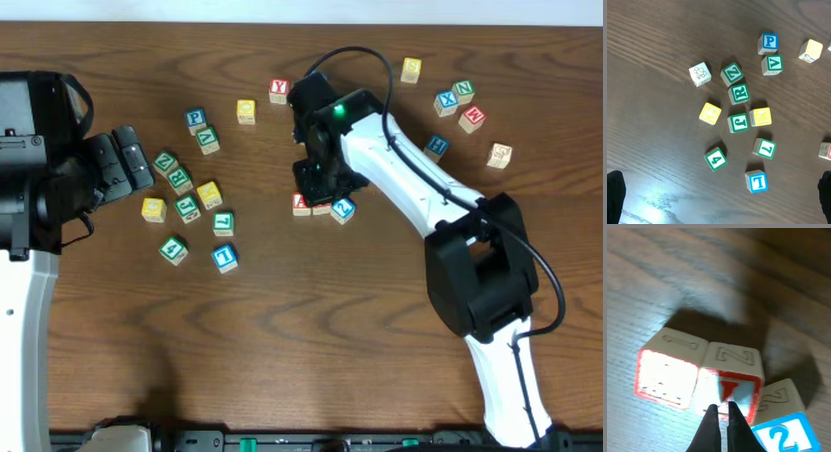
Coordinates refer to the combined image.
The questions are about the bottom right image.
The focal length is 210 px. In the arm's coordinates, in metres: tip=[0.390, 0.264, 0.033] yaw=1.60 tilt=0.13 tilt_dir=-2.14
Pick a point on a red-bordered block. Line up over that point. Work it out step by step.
Red-bordered block: pixel (731, 380)
Where the gripper would land: (723, 376)
Error right in the picture ~ 0.006 m
Error up in the picture ~ 0.015 m
Picture right, in the arm's axes = (cos(yaw), sin(yaw)) = (cos(1.60), sin(1.60)) = (-0.029, 1.000)
Picture up, in the arm's axes = (-sin(yaw), cos(yaw)) = (-1.000, -0.029)
Move = error right * picture right + error up * picture up = 0.006 * (-0.029, 1.000) + 0.015 * (-1.000, -0.029) = (-0.015, 0.006) m
New position = tip + move = (0.390, 0.264) + (-0.015, 0.006) = (0.375, 0.270) m
Length of the move = sqrt((-0.015)**2 + 0.006**2) = 0.016 m
Lined up to begin with (within 0.02 m)? 0.016 < 0.02, so yes
